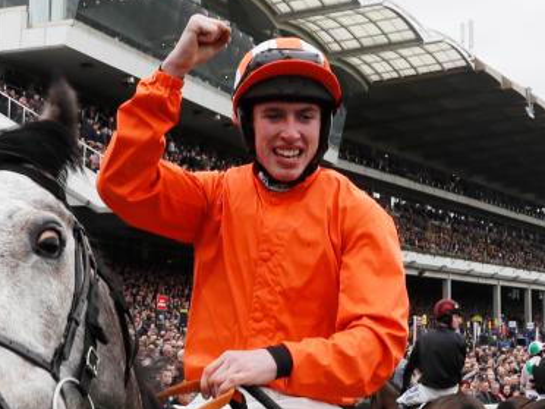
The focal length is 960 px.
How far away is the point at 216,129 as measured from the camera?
117 feet

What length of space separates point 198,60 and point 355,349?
29.1 inches

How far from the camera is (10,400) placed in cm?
135

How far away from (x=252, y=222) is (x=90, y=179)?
1.60 ft

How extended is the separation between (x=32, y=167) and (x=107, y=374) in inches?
16.7

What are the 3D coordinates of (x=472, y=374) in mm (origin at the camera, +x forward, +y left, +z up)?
(18420, -3707, -3195)

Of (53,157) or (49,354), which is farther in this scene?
(53,157)

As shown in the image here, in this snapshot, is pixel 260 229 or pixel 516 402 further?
pixel 516 402

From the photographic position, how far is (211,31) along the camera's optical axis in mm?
2194

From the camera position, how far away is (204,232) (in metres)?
2.57

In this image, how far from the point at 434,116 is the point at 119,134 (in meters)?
39.7

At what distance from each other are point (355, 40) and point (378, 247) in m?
31.0

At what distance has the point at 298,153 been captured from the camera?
8.13ft

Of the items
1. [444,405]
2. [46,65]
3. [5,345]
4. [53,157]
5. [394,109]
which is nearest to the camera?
[5,345]

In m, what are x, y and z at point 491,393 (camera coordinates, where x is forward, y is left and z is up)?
(17.28, -3.81, -3.33)

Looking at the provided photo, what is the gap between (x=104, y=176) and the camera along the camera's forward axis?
231 centimetres

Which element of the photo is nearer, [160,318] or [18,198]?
[18,198]

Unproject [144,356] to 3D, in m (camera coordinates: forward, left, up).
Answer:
(2.25, 0.30, -0.36)

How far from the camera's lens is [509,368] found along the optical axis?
20.5m

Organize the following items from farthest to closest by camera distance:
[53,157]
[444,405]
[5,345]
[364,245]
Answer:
[444,405] > [364,245] > [53,157] > [5,345]

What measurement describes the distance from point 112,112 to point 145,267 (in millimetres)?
5609

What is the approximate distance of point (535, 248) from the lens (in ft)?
176

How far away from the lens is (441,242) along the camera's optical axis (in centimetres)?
4097
